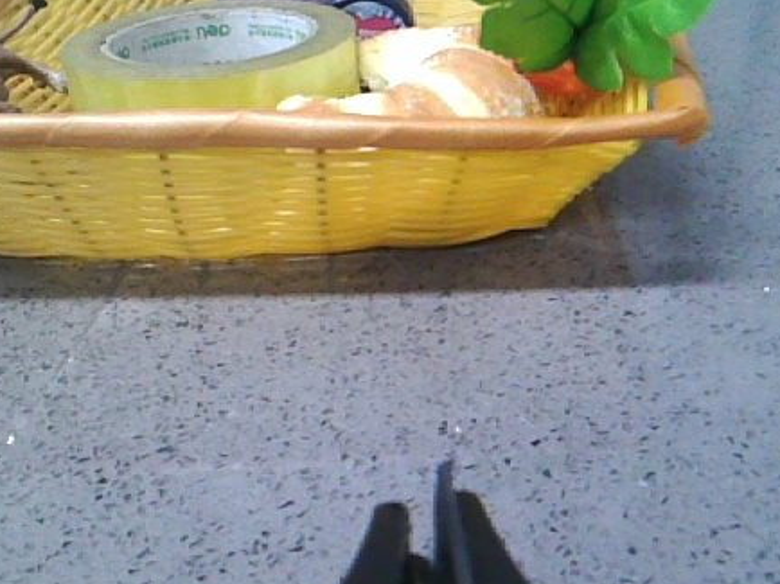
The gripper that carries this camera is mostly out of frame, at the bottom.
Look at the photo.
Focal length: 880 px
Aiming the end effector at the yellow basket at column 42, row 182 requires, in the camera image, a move up.
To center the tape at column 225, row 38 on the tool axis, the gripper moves 8.6 cm left and 5.2 cm up.
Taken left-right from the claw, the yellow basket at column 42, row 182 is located 11.6 cm left.
